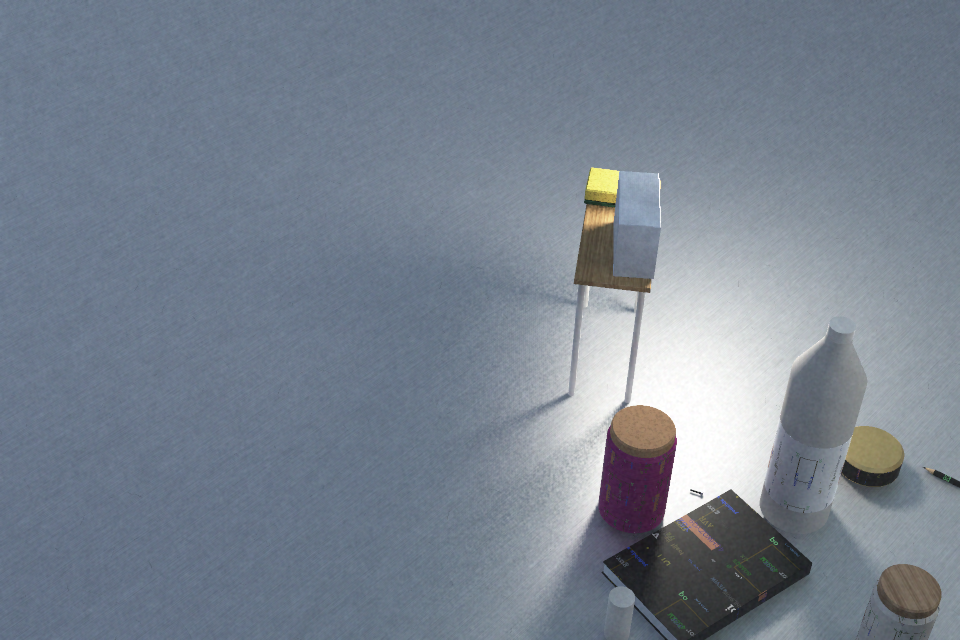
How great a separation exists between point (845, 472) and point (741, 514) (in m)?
0.172

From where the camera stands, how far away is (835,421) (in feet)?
5.201

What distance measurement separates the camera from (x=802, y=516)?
1.694m

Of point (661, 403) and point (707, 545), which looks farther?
point (661, 403)

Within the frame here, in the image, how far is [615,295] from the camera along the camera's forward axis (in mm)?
2061

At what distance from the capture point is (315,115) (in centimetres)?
241.6

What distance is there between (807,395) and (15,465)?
1.005 meters

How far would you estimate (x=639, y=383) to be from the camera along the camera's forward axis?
1916 mm

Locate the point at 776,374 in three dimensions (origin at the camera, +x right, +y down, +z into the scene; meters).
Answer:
(0.421, 0.077, 1.938)

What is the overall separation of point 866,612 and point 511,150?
1100mm

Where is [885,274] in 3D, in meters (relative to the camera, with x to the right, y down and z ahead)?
(0.629, -0.071, 2.117)

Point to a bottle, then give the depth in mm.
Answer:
[814, 431], 1600 mm

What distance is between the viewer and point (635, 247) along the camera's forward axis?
5.603 ft

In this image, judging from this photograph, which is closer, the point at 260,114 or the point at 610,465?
the point at 610,465

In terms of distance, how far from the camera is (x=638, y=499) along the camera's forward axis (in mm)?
1661

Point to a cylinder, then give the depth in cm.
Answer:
(619, 613), 154.6 cm

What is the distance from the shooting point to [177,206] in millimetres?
2202

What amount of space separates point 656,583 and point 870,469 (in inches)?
13.53

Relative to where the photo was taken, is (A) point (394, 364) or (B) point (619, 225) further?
(A) point (394, 364)
